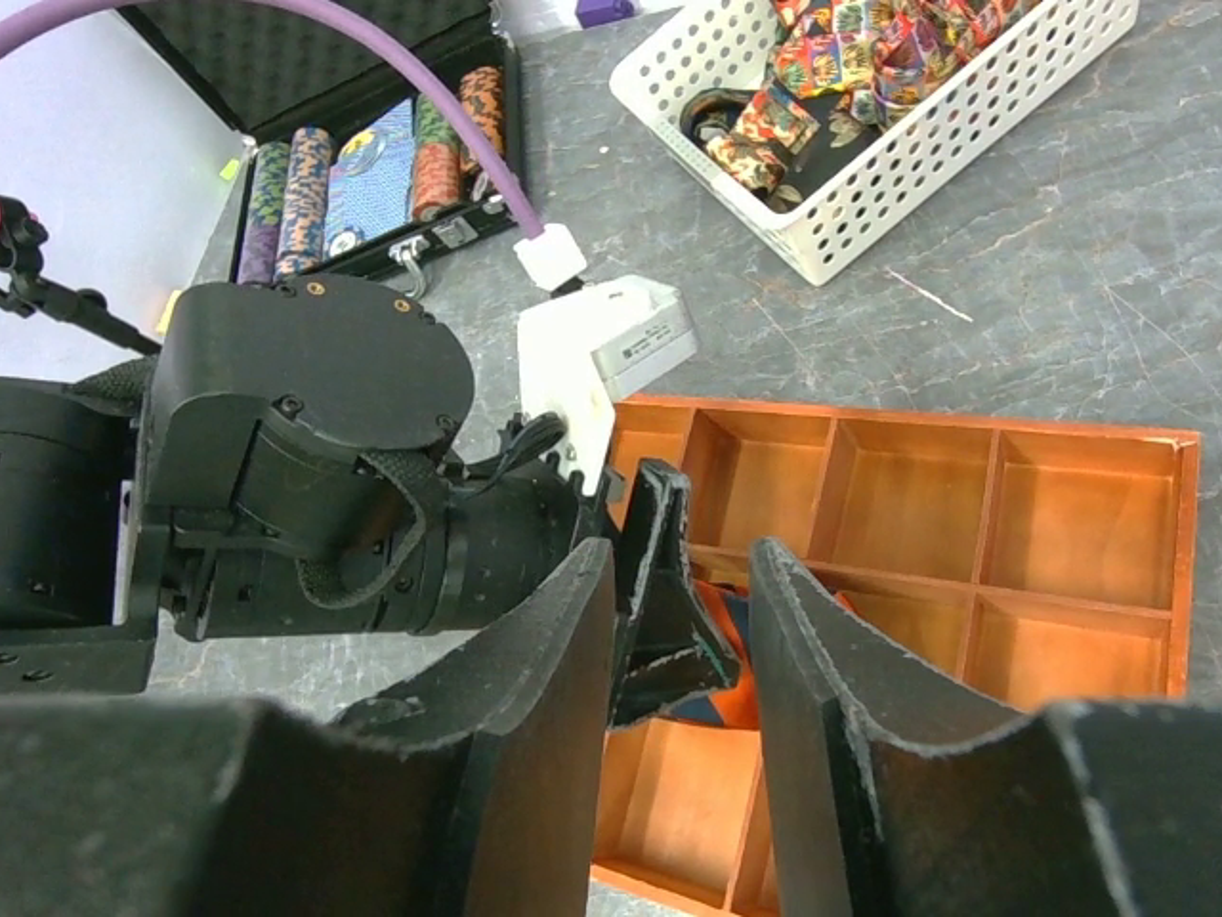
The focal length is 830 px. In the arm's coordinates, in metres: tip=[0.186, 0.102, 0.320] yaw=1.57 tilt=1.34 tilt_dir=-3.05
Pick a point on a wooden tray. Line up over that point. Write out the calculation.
Wooden tray: at (993, 530)
Going straight down, the gripper lands at: (923, 734)
Error right in the image ≈ 0.049 m
Error up in the image ≈ 0.096 m
Image right, in the arm's axes = (cos(yaw), sin(yaw)) = (cos(1.57), sin(1.57)) = (0.001, 1.000)
Image up, in the arm's axes = (-sin(yaw), cos(yaw)) = (-1.000, 0.001)
Move = error right × image right + error up × image up = 0.049 × (0.001, 1.000) + 0.096 × (-1.000, 0.001) = (-0.096, 0.049) m
New position = tip + move = (0.186, 0.102) + (-0.096, 0.049) = (0.090, 0.151) m
Distance to move = √((-0.096)² + 0.049²) = 0.108 m
Lined up already (within 0.02 m)? 0.108 ≥ 0.02, so no
